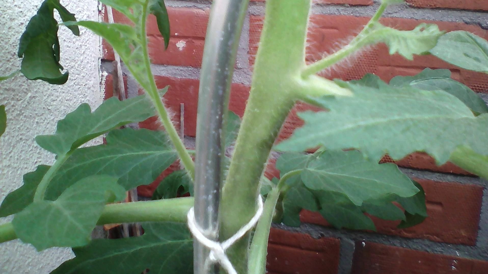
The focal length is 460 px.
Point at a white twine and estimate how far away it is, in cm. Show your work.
Location: (224, 245)
Endpoints: (207, 247), (262, 213)
Apparent size = sqrt((262 - 207)^2 + (247 - 213)^2) = 65 px
Physical size ≈ 2.4 cm
Distance = focal length * physical size / apparent size = 460 * 2.4 / 65 = 17.0 cm
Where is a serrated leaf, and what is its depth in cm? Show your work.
Location: (117, 160)
Endpoints: (51, 180), (171, 146)
Apparent size = sqrt((171 - 51)^2 + (180 - 146)^2) = 125 px
Physical size ≈ 7.3 cm
Distance = focal length * physical size / apparent size = 460 * 7.3 / 125 = 26.9 cm
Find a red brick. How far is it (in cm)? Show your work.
Location: (439, 211)
Endpoints: (302, 221), (479, 211)
Apparent size = sqrt((479 - 302)^2 + (221 - 211)^2) = 177 px
Physical size ≈ 15.6 cm
Distance = focal length * physical size / apparent size = 460 * 15.6 / 177 = 40.5 cm
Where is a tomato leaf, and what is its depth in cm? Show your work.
Location: (67, 214)
Endpoints: (19, 238), (121, 186)
Apparent size = sqrt((121 - 19)^2 + (238 - 186)^2) = 114 px
Physical size ≈ 4.8 cm
Distance = focal length * physical size / apparent size = 460 * 4.8 / 114 = 19.4 cm
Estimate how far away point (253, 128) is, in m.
0.187
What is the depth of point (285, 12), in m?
0.173
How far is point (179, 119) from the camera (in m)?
0.460
